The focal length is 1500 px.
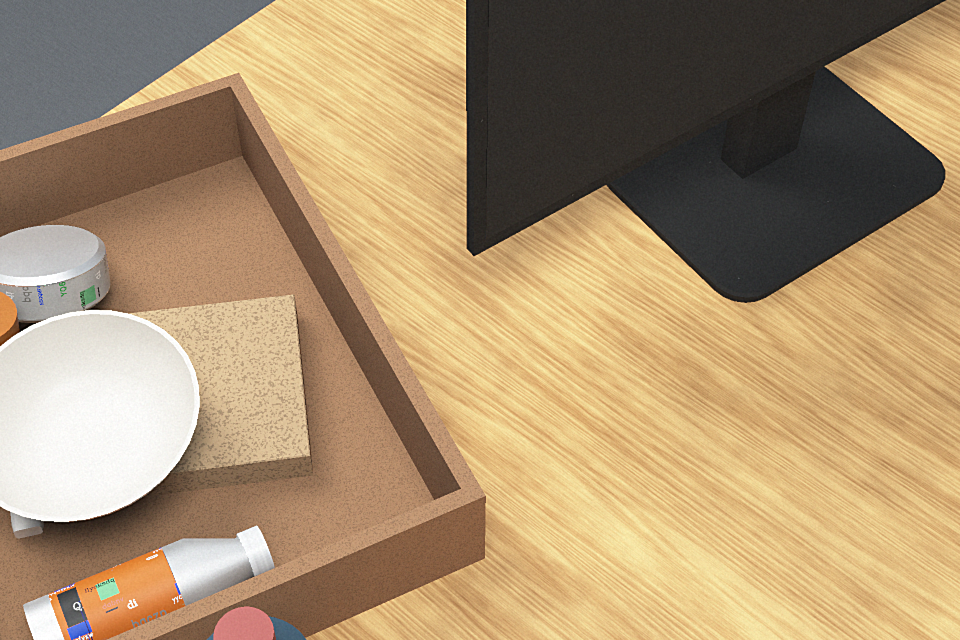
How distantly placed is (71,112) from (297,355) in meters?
1.276

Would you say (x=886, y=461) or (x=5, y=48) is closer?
(x=886, y=461)

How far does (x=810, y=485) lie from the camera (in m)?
0.970

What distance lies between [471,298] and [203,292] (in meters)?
0.189

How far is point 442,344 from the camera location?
1038 millimetres

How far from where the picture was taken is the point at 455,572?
3.052 ft

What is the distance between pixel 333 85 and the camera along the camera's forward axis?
1.196m

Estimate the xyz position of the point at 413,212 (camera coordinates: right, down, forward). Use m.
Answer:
(-0.049, -0.080, 1.113)

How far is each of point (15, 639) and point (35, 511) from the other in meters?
0.078

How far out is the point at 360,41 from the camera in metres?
1.227

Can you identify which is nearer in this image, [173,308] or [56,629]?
[56,629]

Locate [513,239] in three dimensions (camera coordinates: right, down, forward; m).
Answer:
(0.024, -0.059, 1.097)

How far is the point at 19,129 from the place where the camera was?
2122mm

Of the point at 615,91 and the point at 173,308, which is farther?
the point at 173,308

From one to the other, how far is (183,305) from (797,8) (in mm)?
465

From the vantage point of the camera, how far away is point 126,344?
37.87 inches

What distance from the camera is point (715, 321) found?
3.451ft

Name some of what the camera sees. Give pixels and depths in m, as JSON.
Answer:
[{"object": "bowl", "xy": [91, 414], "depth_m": 0.957}, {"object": "bottle", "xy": [148, 587], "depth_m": 0.866}]
